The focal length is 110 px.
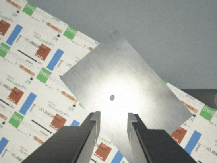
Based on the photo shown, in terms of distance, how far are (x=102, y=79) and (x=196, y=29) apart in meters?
1.599

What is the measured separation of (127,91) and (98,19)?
4.457ft

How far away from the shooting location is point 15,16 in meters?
0.578

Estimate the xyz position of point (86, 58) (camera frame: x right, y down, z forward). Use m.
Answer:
(-0.100, -0.106, 0.533)

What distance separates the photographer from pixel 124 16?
1.506 m

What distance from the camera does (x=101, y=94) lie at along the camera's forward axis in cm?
51.6

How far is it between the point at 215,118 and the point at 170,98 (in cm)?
20.6

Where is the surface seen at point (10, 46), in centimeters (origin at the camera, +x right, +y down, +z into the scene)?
(-46.4, -16.4, 56.9)

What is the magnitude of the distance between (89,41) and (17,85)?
0.388 metres

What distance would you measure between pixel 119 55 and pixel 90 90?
20.6 centimetres

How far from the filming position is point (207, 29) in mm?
1403

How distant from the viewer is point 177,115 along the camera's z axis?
48.2 centimetres

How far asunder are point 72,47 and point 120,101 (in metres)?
0.333

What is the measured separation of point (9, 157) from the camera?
53.4 centimetres

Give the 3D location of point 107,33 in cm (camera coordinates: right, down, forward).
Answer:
(-0.9, -62.5, 151.0)

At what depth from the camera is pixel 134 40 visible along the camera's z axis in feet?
4.837

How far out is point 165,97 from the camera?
1.612 feet

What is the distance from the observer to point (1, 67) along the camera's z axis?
0.566 m
